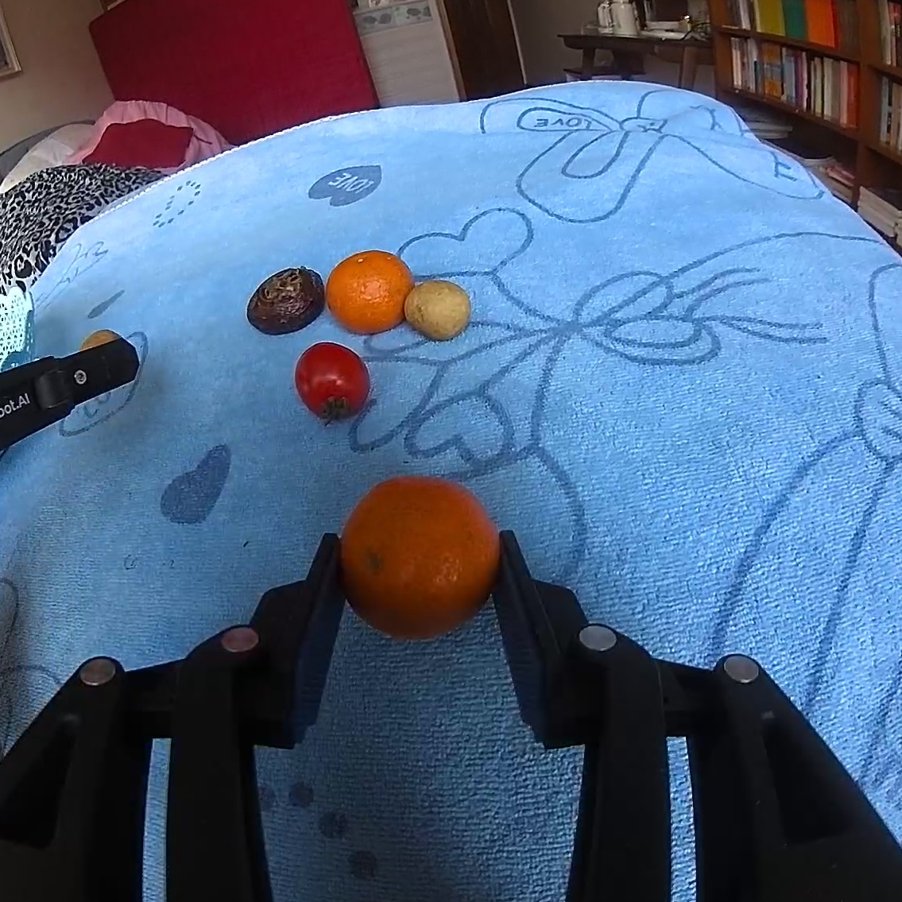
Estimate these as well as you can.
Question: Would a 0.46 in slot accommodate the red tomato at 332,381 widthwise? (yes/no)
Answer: no

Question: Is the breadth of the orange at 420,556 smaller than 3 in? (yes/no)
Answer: yes

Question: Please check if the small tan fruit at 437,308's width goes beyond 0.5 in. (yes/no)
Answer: yes

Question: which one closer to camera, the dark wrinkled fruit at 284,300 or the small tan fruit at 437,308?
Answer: small tan fruit

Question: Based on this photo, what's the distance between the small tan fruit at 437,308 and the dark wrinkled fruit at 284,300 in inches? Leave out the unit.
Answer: 3.2

